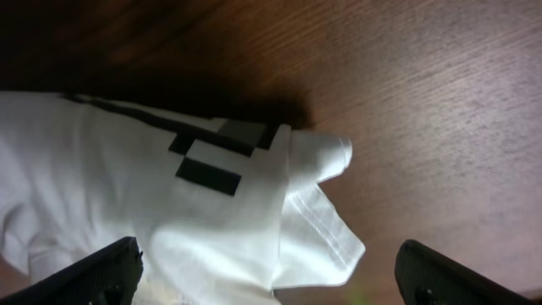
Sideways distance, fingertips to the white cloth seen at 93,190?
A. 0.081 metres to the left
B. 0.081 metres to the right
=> A.
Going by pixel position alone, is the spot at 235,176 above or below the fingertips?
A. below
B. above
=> B.
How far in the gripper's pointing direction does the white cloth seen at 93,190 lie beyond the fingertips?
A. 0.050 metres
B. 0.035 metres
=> B.
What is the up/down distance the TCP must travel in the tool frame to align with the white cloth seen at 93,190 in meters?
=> 0.003 metres up
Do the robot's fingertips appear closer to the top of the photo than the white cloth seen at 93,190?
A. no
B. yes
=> A.
